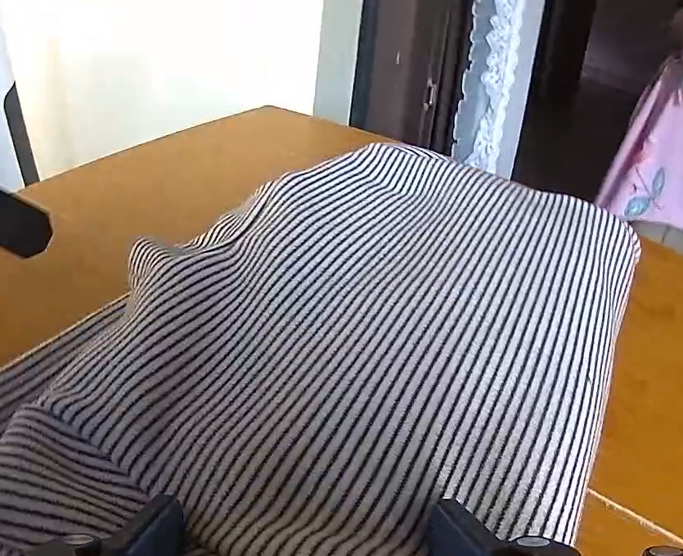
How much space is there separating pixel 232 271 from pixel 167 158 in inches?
9.91

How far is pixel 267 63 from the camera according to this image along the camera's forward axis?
661mm

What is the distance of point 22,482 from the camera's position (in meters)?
0.133

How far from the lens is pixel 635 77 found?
10.901 ft

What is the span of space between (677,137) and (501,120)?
0.424m

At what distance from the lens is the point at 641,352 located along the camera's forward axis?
0.287m

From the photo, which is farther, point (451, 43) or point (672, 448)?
point (451, 43)

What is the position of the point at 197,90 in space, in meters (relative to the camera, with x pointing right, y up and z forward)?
(-0.174, 0.237, 0.725)

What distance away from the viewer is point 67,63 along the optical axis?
2.704ft

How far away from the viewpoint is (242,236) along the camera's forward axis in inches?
9.15

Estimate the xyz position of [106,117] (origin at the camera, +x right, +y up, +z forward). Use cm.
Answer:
(-33.5, 24.4, 82.9)

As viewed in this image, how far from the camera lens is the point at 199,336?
180 millimetres

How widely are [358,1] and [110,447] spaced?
0.626 meters

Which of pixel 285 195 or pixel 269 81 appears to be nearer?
pixel 285 195

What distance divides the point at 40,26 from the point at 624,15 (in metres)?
3.522

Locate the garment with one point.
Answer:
(378, 340)

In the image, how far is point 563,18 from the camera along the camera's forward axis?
9.443 feet

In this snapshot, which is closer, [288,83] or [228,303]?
[228,303]
